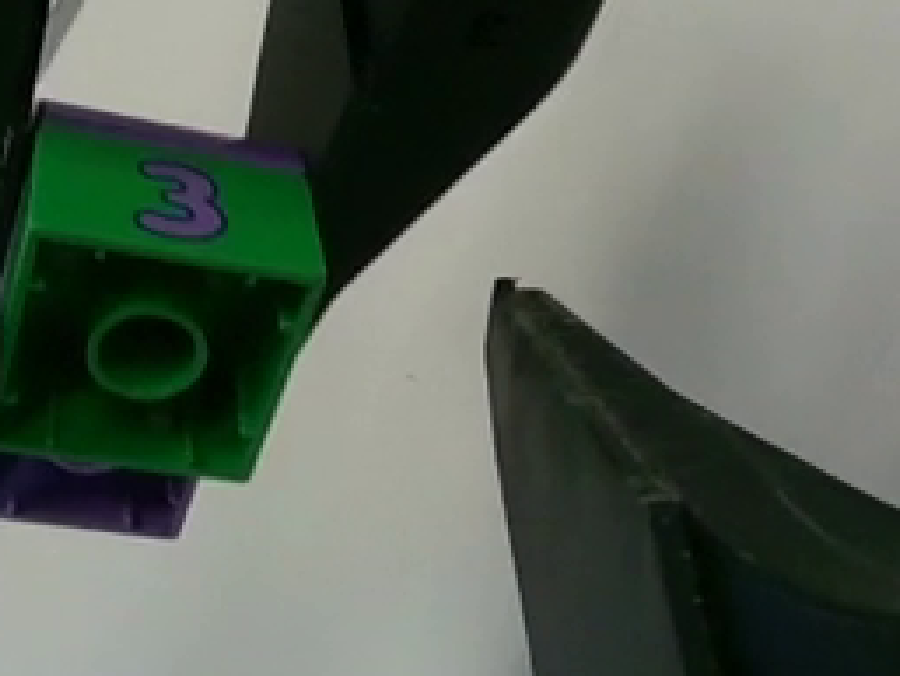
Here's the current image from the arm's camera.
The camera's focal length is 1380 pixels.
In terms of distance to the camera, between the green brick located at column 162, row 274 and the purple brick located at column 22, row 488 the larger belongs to the purple brick.
